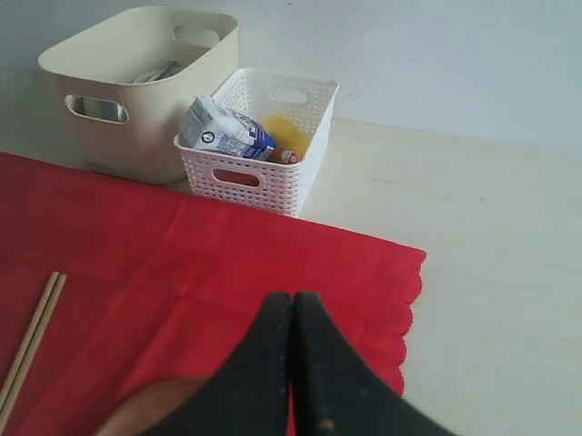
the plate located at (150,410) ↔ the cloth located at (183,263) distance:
0.153m
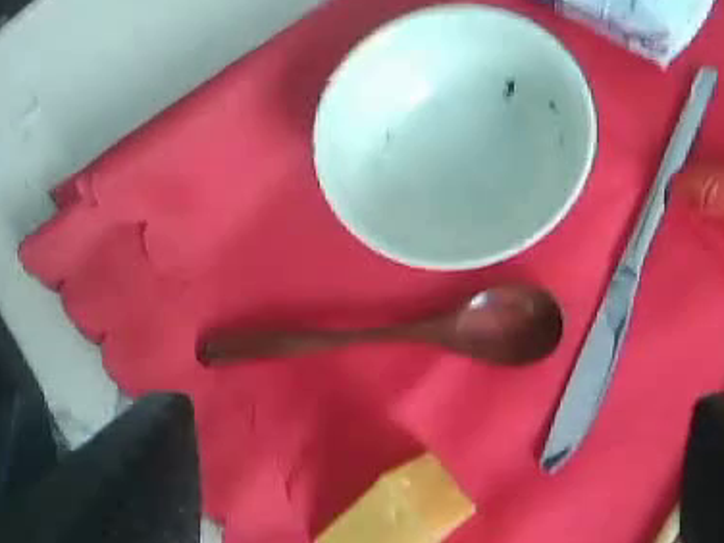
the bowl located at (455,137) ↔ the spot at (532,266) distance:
0.077m
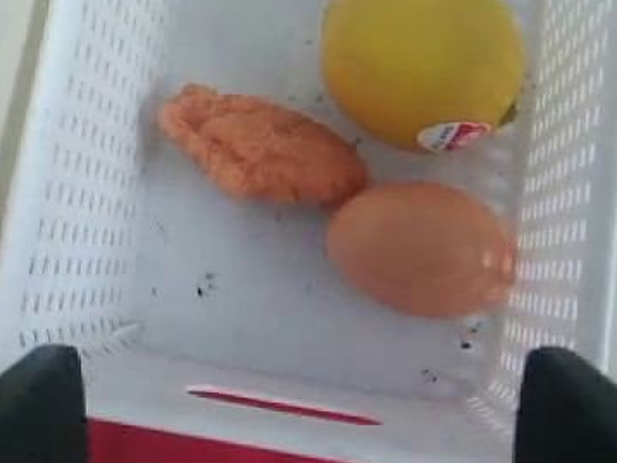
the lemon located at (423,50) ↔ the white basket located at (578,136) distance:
0.050m
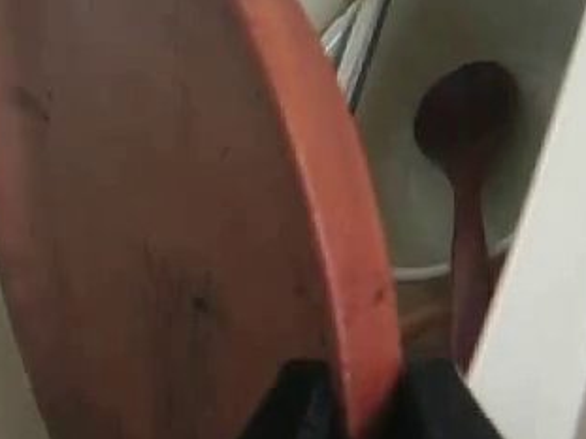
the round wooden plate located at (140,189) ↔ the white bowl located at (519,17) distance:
0.185m
